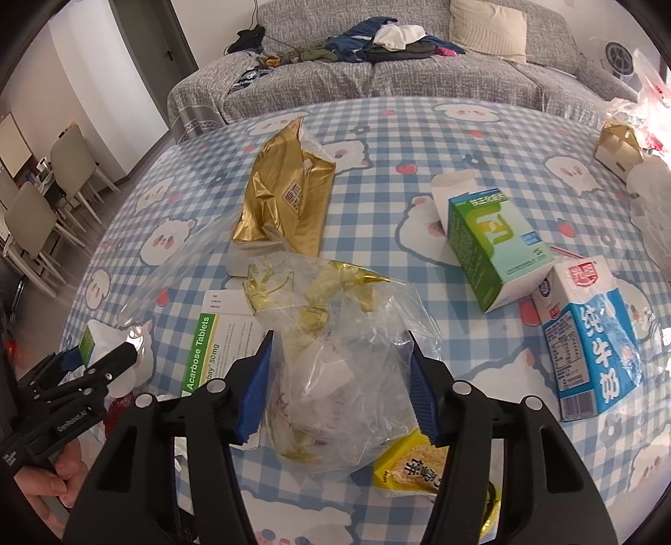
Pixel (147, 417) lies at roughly 2 inches from the camera.
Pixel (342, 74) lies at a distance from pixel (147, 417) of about 40 inches.
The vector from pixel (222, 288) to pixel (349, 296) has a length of 6 inches.
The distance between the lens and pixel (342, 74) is 28 inches.
